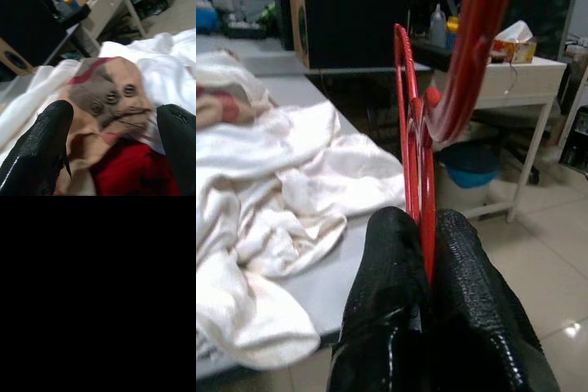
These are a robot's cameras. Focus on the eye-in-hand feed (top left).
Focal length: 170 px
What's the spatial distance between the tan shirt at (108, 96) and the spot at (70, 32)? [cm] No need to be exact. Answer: 80 cm
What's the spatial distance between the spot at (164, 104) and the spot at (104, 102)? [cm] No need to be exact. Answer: 5 cm
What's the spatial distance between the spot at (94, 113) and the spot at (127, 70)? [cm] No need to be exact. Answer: 5 cm
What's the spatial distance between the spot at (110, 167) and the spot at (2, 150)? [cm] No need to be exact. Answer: 12 cm
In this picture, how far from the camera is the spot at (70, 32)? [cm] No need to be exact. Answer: 84 cm
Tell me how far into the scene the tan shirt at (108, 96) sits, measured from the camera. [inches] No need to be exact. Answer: 5 in
